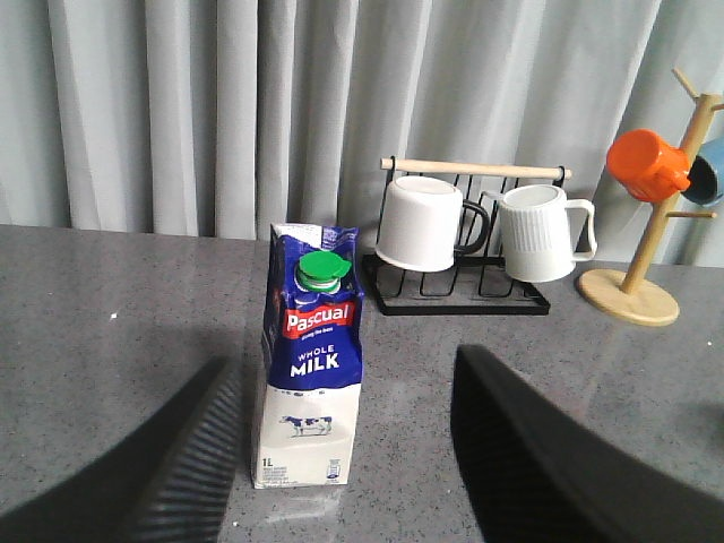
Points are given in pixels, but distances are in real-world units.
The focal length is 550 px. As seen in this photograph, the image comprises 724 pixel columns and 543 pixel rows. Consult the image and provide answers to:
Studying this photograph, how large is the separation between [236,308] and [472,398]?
573mm

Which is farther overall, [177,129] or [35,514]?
[177,129]

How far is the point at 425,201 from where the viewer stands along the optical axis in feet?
1.968

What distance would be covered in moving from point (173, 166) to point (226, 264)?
14.8 centimetres

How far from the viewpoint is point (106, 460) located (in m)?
0.078

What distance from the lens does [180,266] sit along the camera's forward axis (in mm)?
715

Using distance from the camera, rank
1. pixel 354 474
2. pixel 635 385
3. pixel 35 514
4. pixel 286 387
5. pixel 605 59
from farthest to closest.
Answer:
pixel 605 59 → pixel 635 385 → pixel 354 474 → pixel 286 387 → pixel 35 514

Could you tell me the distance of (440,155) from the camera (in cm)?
81.1

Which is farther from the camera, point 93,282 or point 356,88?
point 356,88

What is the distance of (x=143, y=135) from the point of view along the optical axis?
73.7 centimetres

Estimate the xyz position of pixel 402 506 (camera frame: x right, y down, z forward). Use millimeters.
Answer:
(31, 205, 442)

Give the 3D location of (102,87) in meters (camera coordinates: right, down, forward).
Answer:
(-0.323, -0.197, 0.695)

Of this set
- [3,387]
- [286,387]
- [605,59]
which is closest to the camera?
[286,387]

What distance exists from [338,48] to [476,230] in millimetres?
286

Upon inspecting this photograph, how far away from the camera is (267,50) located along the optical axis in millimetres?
687

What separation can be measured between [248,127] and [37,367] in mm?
370

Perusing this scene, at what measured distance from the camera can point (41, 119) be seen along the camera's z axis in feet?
2.356

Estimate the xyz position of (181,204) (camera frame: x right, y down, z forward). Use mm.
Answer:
(-250, -58, 768)

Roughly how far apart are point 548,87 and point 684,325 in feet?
1.217

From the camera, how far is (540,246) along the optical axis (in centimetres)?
65.6

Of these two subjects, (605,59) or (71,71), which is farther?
(605,59)

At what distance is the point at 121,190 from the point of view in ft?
2.518

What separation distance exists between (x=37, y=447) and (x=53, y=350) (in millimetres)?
124
